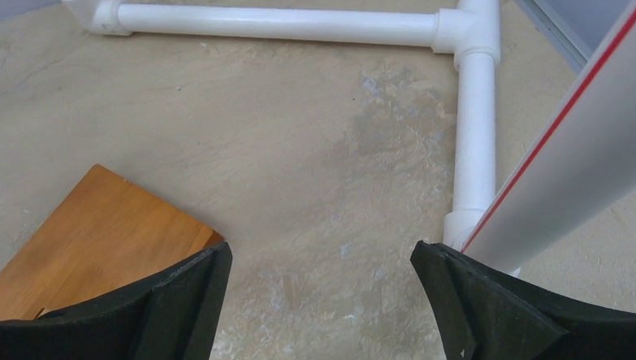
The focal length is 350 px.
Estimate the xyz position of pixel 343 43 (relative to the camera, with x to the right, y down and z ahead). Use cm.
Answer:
(2.4, -12.3, 31.7)

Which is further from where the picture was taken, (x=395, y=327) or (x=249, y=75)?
(x=249, y=75)

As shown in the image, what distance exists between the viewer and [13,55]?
1.254 feet

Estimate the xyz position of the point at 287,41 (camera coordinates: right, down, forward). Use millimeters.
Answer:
(-29, -130, 330)

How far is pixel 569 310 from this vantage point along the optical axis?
6.7 centimetres

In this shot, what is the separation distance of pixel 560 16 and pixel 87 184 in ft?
1.389

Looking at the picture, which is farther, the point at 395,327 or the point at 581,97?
the point at 395,327

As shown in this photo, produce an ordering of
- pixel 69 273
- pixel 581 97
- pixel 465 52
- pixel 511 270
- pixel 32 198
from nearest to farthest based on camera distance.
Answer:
pixel 581 97 → pixel 511 270 → pixel 69 273 → pixel 465 52 → pixel 32 198

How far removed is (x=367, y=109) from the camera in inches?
11.09

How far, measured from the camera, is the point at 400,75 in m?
0.292

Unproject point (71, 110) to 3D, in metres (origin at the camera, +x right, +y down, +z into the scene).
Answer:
(-0.228, -0.065, 0.333)

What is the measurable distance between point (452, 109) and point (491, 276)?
0.200m

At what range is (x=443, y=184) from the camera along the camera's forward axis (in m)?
0.244

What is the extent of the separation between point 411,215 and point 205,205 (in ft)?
0.493

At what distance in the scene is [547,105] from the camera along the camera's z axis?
0.849ft

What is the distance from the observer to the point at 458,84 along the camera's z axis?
27.9 cm

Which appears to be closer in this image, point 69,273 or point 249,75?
point 69,273

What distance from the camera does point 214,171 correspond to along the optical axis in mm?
279

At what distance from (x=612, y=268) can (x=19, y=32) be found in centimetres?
58.7

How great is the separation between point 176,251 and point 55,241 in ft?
0.301

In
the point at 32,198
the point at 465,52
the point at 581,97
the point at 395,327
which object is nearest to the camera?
the point at 581,97

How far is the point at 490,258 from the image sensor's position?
0.149 metres

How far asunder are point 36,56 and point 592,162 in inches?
18.91
